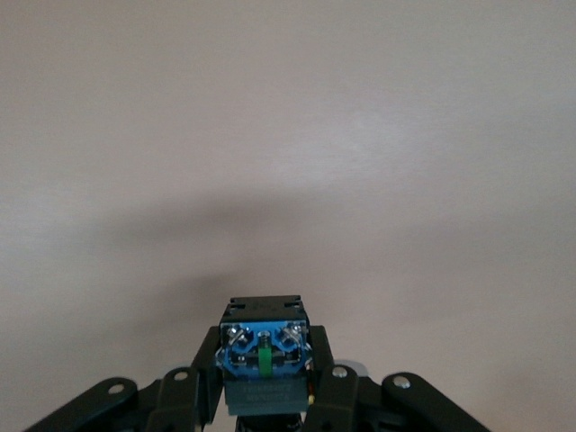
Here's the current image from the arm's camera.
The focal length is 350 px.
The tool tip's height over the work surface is 118 mm.
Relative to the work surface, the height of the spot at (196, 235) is 0 mm.
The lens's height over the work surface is 275 mm.
